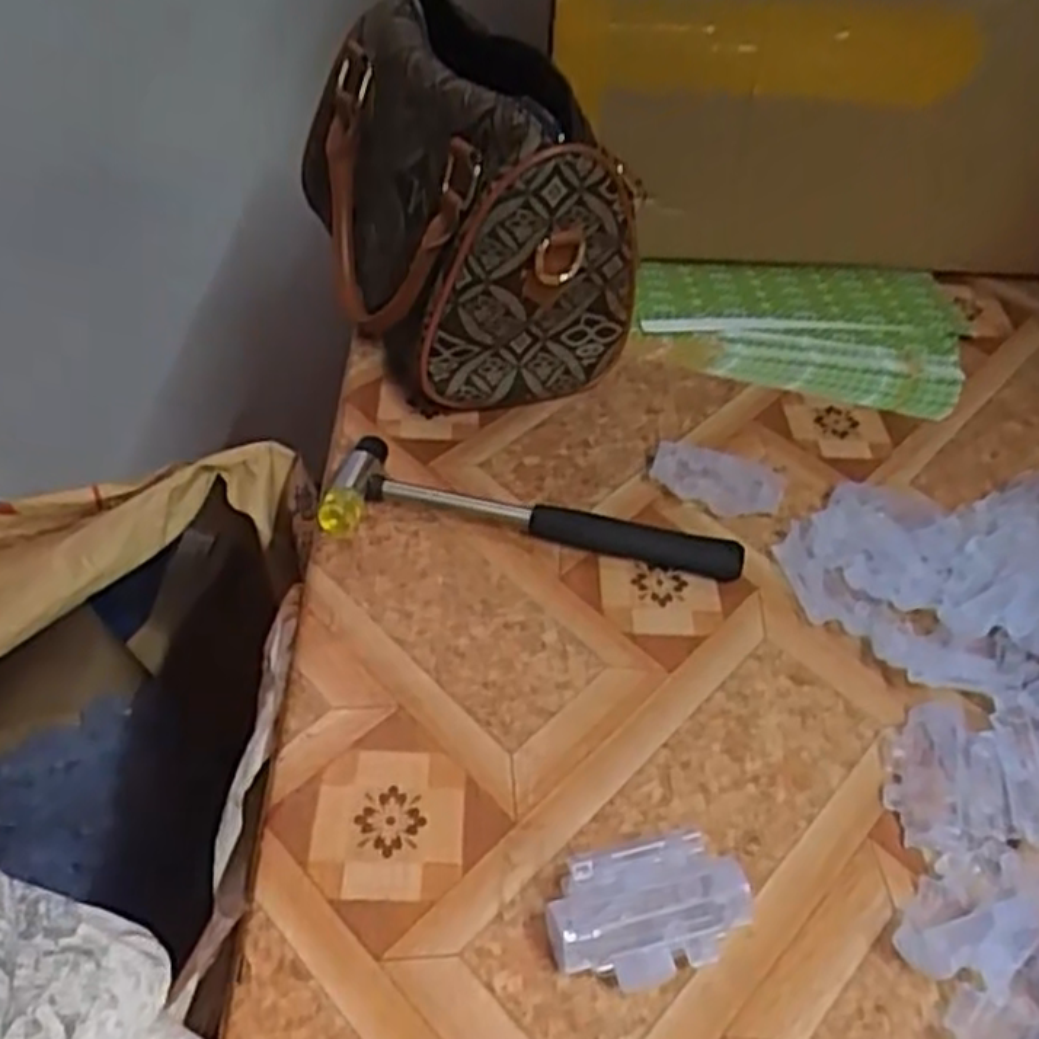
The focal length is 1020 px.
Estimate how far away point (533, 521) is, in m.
0.510
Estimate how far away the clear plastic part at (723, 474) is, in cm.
55.1
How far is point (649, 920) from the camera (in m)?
0.352
